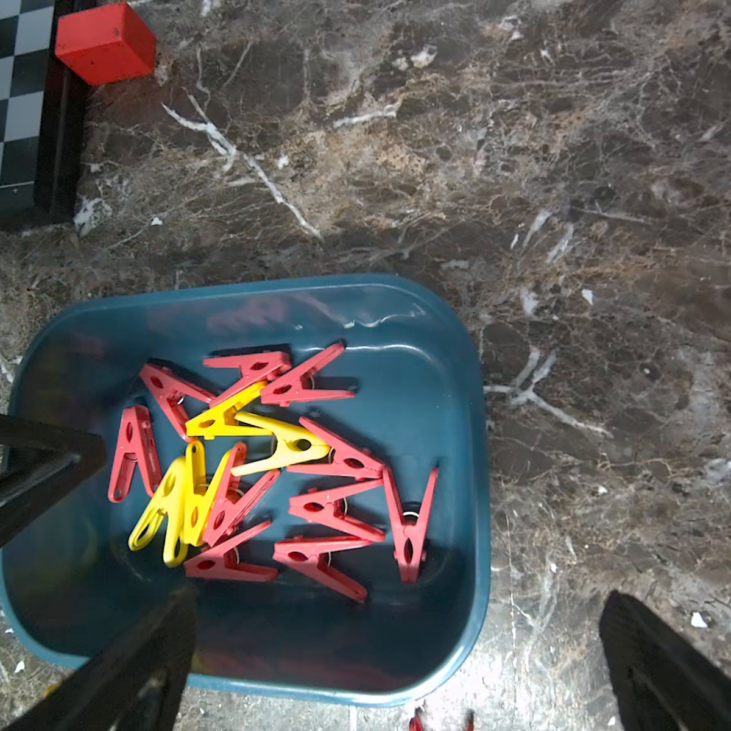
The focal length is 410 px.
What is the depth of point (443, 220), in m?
0.25
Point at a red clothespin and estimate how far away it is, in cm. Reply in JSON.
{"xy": [135, 435], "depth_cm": 25.8}
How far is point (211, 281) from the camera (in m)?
0.28
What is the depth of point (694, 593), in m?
0.20
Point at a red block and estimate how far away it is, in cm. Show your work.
Position in the image: (106, 44)
Edge pixels: (56, 54), (153, 34)
Apparent span = √((153 − 56)² + (54 − 34)²) = 99 px
Actual span ≈ 6.7 cm
Distance from the camera = focal length × actual span ÷ apparent span = 410 × 6.7 ÷ 99 = 27.7 cm
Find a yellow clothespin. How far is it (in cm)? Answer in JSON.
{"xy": [298, 445], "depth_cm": 23.9}
